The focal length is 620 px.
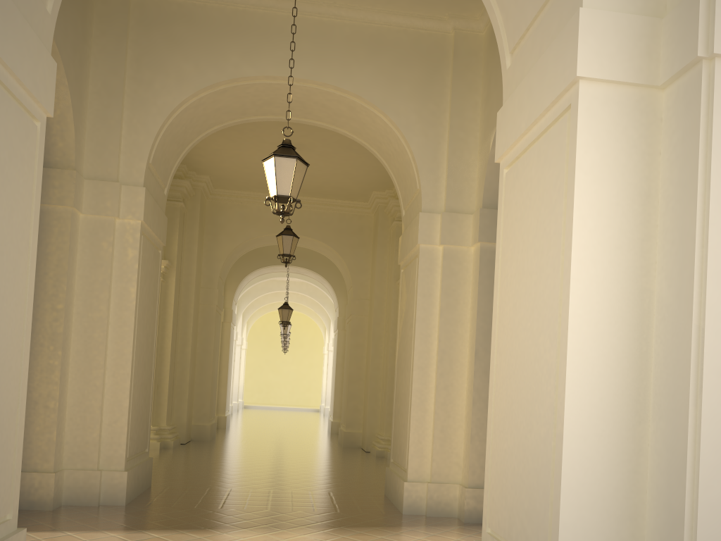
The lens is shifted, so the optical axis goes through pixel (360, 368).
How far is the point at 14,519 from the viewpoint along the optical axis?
4567 millimetres

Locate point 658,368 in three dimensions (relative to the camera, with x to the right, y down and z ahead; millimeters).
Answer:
(1792, -5, 3706)

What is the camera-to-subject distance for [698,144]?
346 centimetres

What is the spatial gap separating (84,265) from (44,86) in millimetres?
3333

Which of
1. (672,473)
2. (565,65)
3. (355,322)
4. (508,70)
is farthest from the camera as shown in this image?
(355,322)

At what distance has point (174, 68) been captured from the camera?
25.9 feet

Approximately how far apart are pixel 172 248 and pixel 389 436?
6787mm

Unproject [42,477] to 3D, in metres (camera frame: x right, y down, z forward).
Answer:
(-3.69, 1.26, 7.15)

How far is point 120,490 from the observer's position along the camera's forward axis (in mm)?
7638

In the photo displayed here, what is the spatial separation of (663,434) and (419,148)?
5.79 metres

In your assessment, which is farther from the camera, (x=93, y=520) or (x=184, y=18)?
(x=184, y=18)

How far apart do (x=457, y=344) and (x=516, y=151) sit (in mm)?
3643

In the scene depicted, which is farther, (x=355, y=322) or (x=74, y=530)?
(x=355, y=322)

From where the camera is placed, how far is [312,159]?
13.6 meters

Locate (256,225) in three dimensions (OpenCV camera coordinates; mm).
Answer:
(-2762, -3806, 16401)

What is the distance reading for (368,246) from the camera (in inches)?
660

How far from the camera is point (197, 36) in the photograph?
7.94 metres

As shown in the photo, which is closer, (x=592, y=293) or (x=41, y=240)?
(x=592, y=293)

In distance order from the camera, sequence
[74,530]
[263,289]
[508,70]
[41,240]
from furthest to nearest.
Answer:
[263,289]
[41,240]
[74,530]
[508,70]

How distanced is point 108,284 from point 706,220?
21.6 feet

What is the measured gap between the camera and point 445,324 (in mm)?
8136

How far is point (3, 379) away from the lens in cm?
425

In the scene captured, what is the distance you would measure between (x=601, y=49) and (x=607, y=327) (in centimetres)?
169
